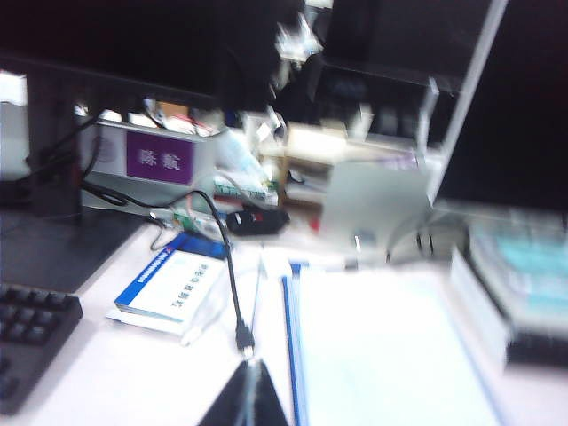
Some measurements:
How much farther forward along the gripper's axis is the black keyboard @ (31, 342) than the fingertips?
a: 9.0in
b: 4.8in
a
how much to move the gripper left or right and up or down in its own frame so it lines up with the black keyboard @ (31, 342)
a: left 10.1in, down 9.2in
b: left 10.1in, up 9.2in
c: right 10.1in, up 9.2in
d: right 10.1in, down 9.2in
a
